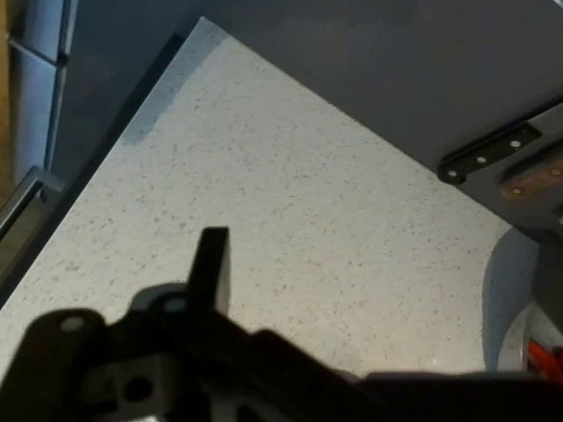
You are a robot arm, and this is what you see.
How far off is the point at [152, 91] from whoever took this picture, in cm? About 45.6 centimeters.
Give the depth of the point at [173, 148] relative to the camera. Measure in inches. It's about 17.7 inches away.
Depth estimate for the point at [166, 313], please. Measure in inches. That's 4.4 inches.
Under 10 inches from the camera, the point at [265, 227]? No
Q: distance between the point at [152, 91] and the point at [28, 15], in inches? Best guess: 11.3 inches.
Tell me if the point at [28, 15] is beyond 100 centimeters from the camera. No
